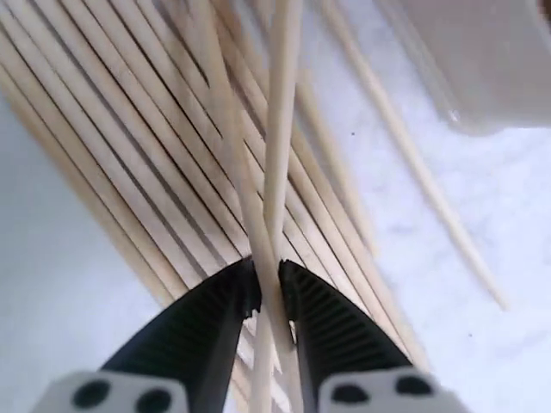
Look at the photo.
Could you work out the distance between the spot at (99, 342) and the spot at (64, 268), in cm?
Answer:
~3.1 cm
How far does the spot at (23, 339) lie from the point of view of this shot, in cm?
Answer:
~13.9 cm
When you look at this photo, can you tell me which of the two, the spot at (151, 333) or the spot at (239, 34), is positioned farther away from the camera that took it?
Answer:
the spot at (239, 34)
